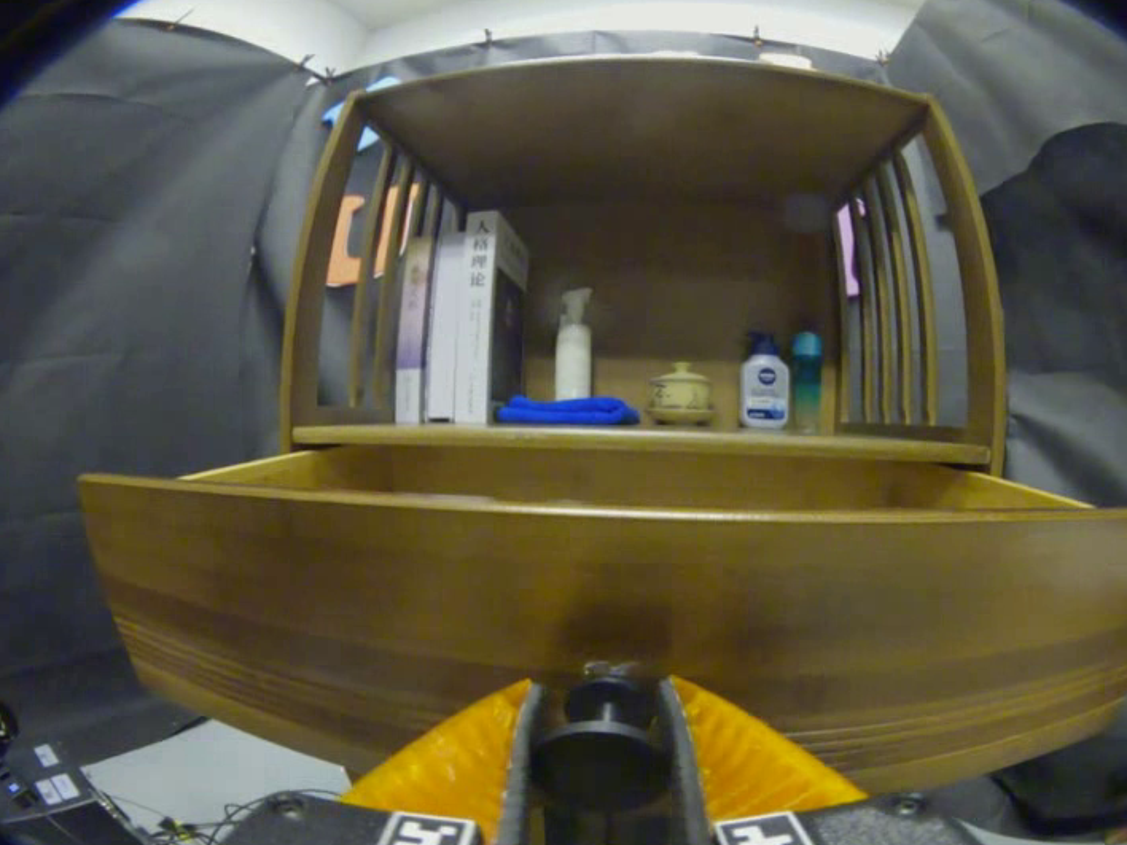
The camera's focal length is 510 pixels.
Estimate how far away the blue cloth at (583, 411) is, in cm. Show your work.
Physical size ≈ 14.4 cm
Opposite edges: (500, 410), (635, 412)
Size in pixels = √((635 − 500)² + (412 − 410)²) = 135 px
Depth = focal length × physical size ÷ size in pixels = 510 × 14.4 ÷ 135 = 54.4 cm
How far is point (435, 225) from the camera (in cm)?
54.8
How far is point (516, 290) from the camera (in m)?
0.596
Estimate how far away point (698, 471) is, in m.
0.364
